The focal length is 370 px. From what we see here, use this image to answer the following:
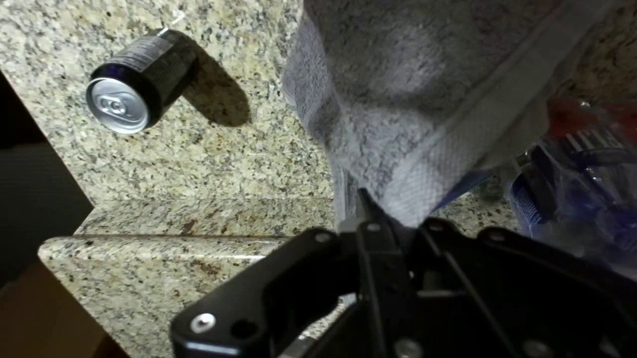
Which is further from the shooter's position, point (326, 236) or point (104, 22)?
point (104, 22)

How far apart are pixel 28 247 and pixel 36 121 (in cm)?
219.8

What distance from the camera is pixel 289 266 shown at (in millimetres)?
105

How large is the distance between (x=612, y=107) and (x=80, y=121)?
2.095 ft

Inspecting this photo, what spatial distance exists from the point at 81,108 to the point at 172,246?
219 mm

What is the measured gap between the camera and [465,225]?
500mm

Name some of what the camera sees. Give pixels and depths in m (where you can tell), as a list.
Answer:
- towel (398, 89)
- raised ledge (164, 247): 0.475 m
- dark can (134, 82): 0.312 m

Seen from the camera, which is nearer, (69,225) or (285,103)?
(285,103)

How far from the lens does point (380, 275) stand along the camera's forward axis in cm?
9.4

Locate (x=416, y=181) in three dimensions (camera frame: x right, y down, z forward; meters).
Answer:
(0.034, 0.001, 0.131)

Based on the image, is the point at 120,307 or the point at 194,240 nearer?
the point at 194,240

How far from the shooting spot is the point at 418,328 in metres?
0.074

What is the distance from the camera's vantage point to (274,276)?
0.101 meters

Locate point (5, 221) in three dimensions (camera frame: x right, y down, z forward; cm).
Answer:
(-176.6, 23.4, 204.0)

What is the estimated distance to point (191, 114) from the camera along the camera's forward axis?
1.522 ft

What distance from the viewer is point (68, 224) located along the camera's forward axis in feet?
6.538

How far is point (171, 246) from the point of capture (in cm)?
47.4

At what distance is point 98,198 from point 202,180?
193 millimetres
